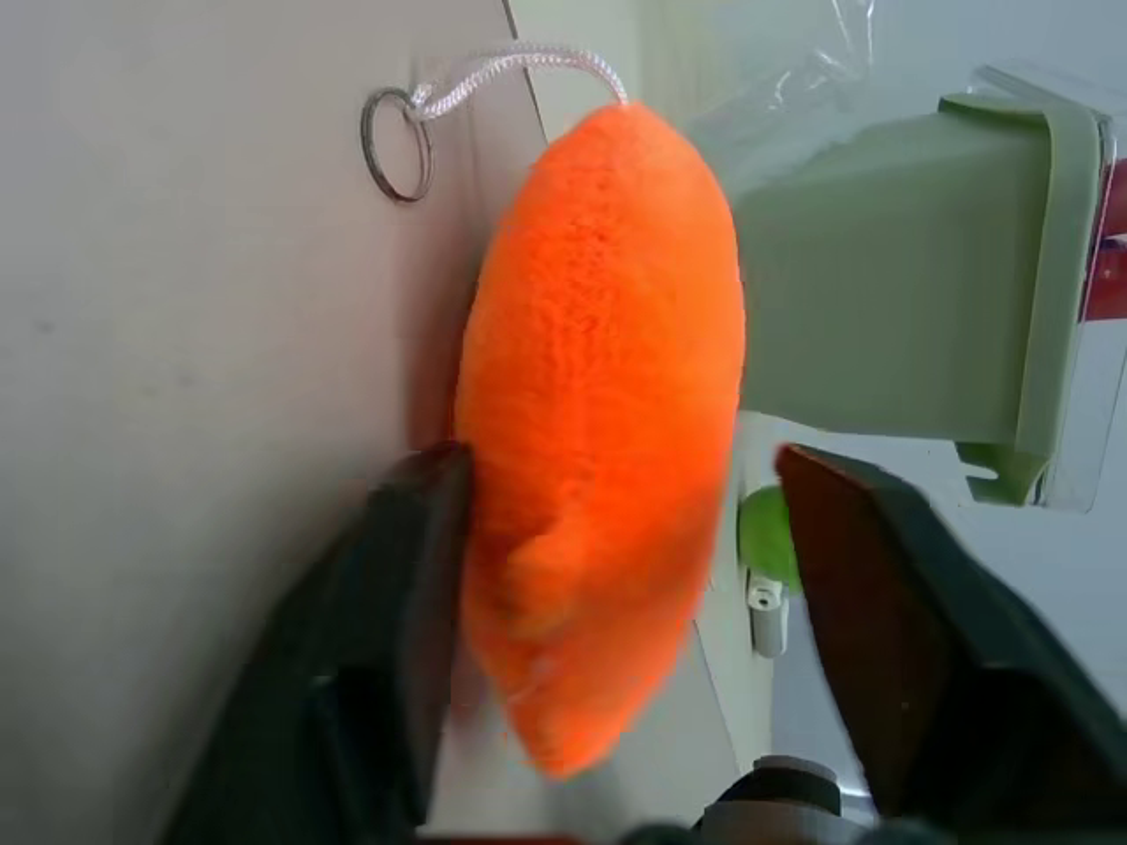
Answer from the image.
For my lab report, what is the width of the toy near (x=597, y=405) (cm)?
That'd be about 4.2 cm.
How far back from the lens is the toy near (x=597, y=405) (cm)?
That's 9.2 cm.
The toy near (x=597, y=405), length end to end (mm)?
It's 102 mm long.
